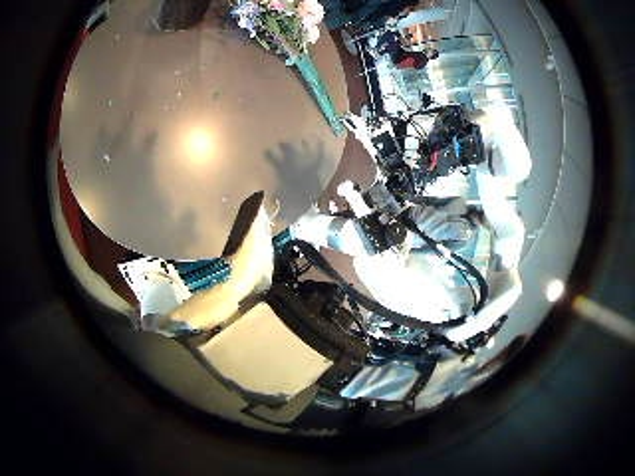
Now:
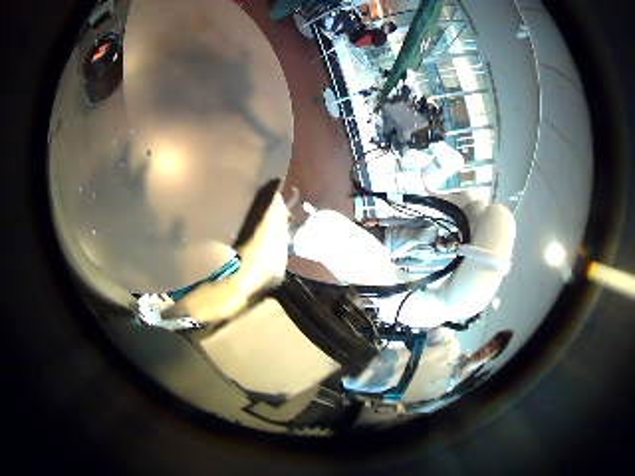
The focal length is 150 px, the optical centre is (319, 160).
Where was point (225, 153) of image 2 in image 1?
[289, 127]
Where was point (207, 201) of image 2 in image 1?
[262, 168]
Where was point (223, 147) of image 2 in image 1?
[289, 121]
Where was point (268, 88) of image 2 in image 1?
[331, 82]
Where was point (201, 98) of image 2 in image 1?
[276, 69]
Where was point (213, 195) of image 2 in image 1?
[270, 163]
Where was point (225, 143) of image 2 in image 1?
[291, 118]
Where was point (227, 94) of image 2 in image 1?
[298, 74]
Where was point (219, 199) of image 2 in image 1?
[274, 170]
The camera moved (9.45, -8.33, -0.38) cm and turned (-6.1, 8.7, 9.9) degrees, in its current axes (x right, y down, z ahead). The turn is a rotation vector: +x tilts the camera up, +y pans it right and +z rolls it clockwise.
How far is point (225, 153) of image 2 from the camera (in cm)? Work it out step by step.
Match in image 1: (289, 127)
Lens distortion: too large to triangulate
Depth by eye ≈ 33.9 cm
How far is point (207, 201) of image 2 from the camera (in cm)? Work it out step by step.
Match in image 1: (262, 168)
Lens distortion: too large to triangulate
Depth by eye ≈ 28.3 cm
